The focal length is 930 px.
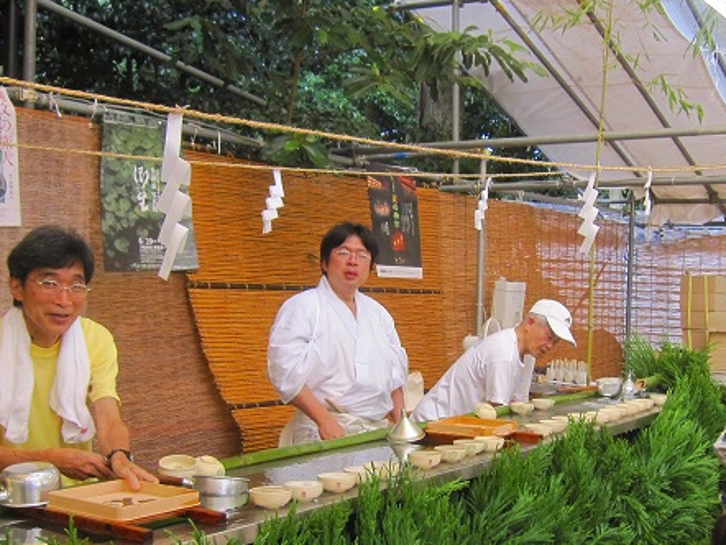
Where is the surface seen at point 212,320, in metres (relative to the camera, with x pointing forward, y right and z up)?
(5.47, -0.88, -0.29)

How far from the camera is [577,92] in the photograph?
9.25 meters

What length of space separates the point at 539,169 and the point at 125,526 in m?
10.3

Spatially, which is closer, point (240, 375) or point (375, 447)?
point (375, 447)

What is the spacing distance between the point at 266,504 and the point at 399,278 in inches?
190

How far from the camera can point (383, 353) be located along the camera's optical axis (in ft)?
15.0

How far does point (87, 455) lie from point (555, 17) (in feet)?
20.8

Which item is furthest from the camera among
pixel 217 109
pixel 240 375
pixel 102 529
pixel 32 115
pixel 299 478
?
pixel 217 109

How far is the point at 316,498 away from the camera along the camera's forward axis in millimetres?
2498

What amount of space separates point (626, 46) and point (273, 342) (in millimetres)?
5781

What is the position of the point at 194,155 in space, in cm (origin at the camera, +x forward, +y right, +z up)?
(518, -91, 63)

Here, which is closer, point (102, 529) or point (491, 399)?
point (102, 529)

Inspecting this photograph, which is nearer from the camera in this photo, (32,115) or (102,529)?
(102,529)

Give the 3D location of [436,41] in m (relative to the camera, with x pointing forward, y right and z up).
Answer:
(6.98, 0.54, 1.69)

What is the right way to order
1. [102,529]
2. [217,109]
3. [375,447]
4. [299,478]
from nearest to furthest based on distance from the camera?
1. [102,529]
2. [299,478]
3. [375,447]
4. [217,109]

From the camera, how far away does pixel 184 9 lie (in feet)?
29.3

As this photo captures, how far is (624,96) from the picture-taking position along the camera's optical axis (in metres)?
9.15

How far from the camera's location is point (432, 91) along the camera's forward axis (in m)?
9.32

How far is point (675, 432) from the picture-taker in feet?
13.1

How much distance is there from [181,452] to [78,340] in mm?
2323

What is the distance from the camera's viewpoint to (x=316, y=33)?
21.2ft

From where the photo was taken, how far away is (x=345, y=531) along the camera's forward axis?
2.53m

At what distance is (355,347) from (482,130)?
9.33 m
